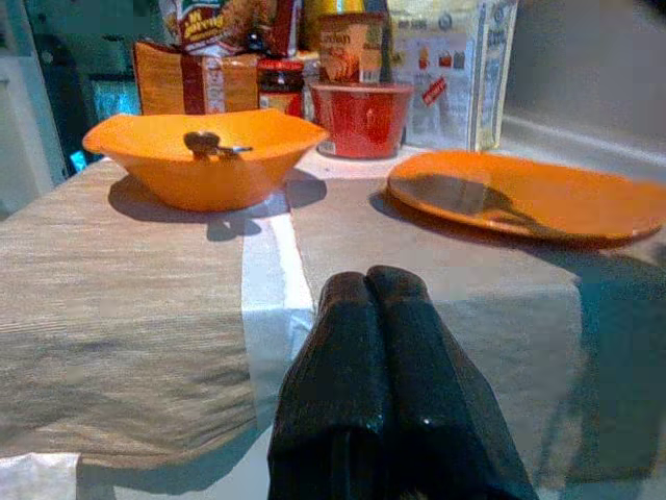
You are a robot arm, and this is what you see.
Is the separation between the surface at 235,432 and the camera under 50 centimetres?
Yes
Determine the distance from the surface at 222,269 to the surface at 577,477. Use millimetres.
Best guess: 297 millimetres.
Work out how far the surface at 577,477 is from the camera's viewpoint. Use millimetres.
Maybe 312 millimetres.
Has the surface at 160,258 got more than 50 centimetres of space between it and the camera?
No
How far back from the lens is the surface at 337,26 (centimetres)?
Roughly 47.4 centimetres from the viewpoint.
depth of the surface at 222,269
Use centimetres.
I'd estimate 24.1 centimetres.
